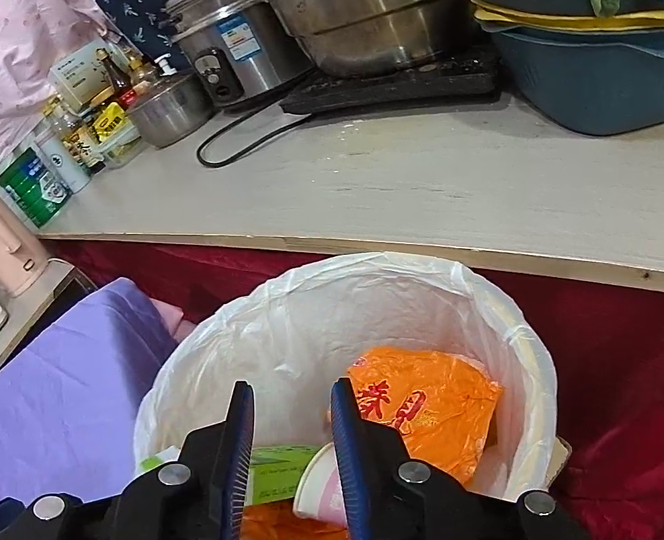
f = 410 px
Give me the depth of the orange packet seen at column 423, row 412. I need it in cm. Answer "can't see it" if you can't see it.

approx. 26.5 cm

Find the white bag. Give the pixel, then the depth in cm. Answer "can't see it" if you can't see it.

column 510, row 303, 22.9 cm

